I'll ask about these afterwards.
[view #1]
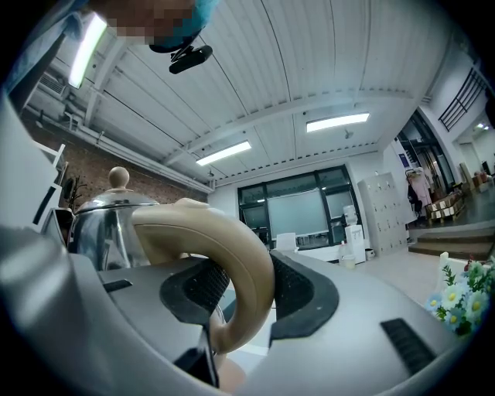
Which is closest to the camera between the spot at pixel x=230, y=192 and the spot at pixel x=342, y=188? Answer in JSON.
{"value": "spot at pixel x=342, y=188"}
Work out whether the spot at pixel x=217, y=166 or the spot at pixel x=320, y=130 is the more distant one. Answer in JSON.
{"value": "spot at pixel x=217, y=166"}
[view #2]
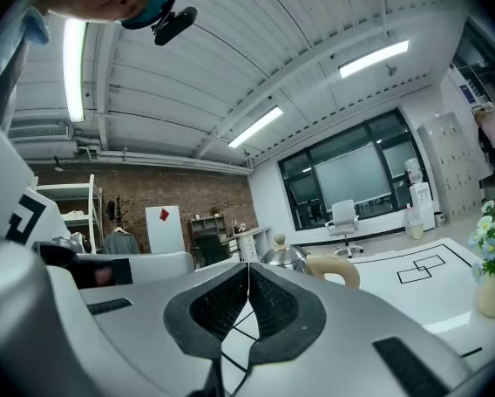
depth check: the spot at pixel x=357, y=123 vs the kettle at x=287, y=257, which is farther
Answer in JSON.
{"value": "spot at pixel x=357, y=123"}
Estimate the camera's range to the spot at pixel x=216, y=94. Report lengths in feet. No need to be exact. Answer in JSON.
{"value_ft": 5}
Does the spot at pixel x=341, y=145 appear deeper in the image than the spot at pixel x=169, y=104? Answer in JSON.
{"value": true}
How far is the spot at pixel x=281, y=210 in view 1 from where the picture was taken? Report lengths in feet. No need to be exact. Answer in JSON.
{"value_ft": 11}
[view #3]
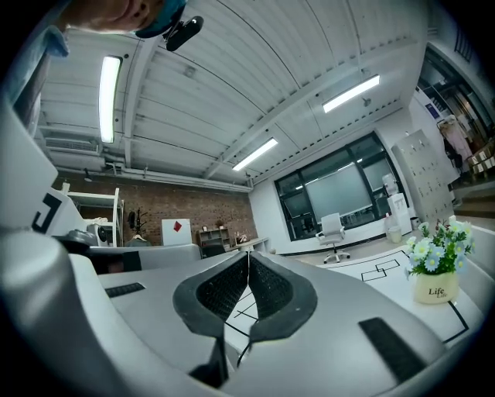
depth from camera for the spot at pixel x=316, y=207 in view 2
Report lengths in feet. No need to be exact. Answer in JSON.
{"value_ft": 11}
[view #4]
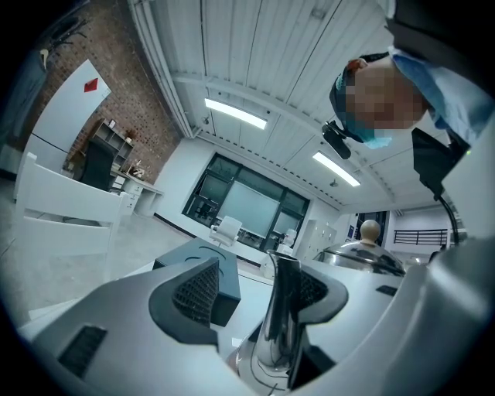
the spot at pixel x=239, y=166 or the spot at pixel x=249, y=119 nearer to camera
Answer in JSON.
{"value": "spot at pixel x=249, y=119"}
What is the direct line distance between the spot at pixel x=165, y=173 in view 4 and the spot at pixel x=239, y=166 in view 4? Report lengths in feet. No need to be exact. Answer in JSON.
{"value_ft": 7}
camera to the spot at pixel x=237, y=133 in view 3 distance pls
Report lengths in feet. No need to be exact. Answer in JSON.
{"value_ft": 7}
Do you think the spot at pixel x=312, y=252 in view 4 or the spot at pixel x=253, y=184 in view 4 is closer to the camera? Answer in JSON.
{"value": "spot at pixel x=312, y=252 in view 4"}
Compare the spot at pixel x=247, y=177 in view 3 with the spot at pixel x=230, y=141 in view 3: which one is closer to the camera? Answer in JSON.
{"value": "spot at pixel x=230, y=141 in view 3"}
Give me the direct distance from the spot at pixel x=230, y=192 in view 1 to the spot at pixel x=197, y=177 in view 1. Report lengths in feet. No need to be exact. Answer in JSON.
{"value_ft": 4}
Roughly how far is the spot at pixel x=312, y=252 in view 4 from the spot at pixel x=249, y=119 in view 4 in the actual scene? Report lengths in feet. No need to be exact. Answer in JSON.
{"value_ft": 11}
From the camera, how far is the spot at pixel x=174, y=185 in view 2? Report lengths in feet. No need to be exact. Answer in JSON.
{"value_ft": 9}
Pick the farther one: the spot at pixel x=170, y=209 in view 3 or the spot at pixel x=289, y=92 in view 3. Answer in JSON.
{"value": "spot at pixel x=170, y=209 in view 3"}
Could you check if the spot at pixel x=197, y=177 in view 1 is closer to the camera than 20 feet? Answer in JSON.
{"value": true}
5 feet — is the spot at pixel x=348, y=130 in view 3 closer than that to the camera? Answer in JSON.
{"value": false}
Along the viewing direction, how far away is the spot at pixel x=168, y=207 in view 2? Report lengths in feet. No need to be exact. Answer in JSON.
{"value_ft": 6}
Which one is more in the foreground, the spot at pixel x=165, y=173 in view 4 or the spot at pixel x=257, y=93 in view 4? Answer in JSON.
{"value": "spot at pixel x=257, y=93 in view 4"}
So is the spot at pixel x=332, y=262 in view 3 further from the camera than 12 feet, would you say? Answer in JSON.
{"value": false}
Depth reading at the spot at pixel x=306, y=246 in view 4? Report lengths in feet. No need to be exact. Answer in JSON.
{"value_ft": 9}
